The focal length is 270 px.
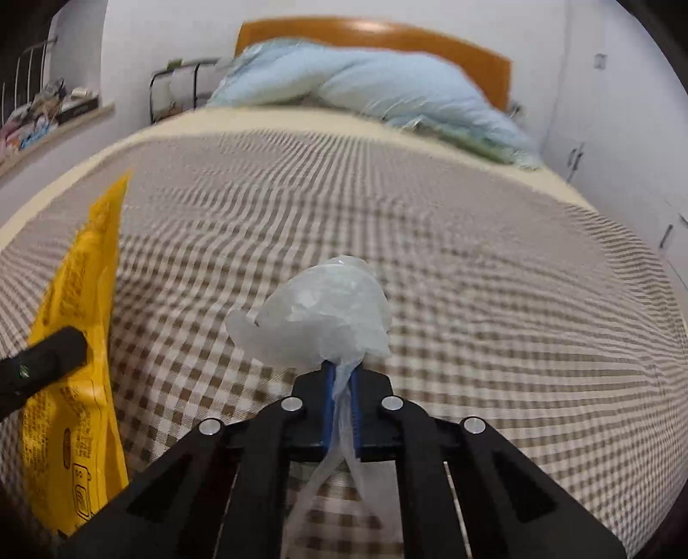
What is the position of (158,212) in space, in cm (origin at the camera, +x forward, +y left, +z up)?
(26.1, 22.8, 9.0)

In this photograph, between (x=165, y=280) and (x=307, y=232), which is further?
(x=307, y=232)

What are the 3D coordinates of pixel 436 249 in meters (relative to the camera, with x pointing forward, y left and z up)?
(0.265, -0.098, 0.038)

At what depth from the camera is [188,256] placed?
0.211 metres

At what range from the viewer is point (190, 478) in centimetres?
4.4

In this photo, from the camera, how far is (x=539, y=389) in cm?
15.9

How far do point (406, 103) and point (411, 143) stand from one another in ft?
0.664

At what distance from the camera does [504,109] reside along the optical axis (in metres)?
1.177

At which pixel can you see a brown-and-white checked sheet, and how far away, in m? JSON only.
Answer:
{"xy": [472, 267], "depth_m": 0.254}

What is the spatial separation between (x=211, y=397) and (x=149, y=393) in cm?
4.5

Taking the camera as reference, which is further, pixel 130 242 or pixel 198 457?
pixel 130 242

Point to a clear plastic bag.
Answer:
(318,318)

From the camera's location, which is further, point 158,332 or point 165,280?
point 165,280

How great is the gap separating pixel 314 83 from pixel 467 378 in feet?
3.782

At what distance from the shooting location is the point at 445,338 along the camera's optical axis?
0.187 meters

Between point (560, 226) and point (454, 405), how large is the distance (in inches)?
19.59

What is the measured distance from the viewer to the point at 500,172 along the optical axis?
584 mm

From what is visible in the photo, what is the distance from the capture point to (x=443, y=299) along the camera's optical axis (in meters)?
0.216

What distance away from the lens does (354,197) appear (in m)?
0.320
